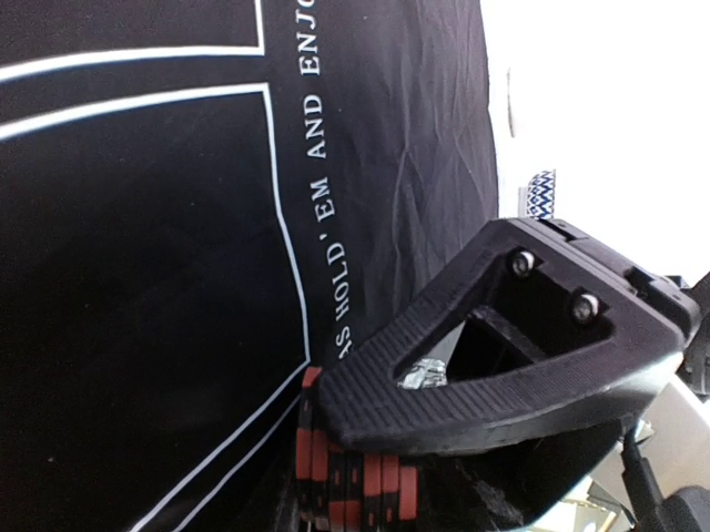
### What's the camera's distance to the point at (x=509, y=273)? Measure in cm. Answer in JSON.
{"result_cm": 9.4}

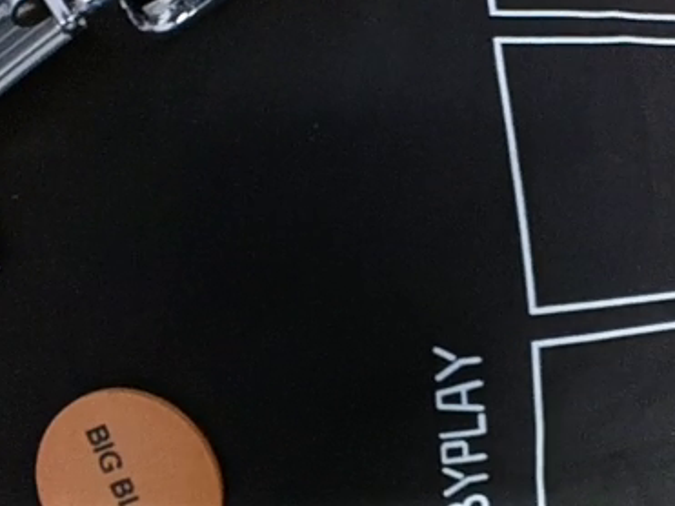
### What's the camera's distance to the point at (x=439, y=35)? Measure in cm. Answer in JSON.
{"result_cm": 14.8}

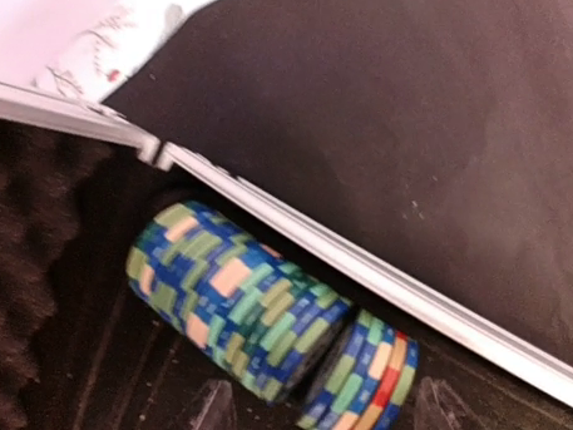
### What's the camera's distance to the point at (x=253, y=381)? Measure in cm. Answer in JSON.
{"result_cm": 11.2}

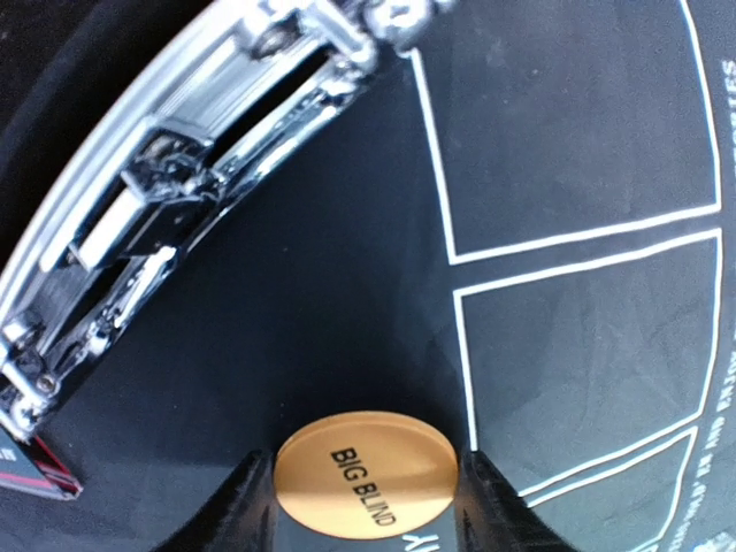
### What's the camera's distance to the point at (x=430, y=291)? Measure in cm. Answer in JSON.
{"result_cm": 8.9}

